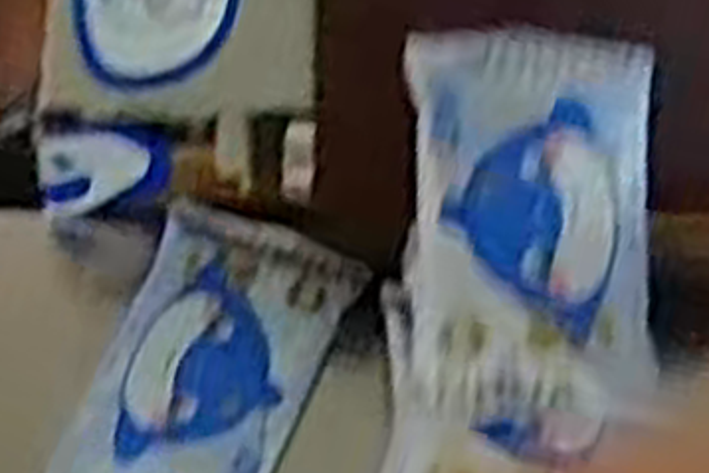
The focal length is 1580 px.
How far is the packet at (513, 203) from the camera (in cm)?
55.1
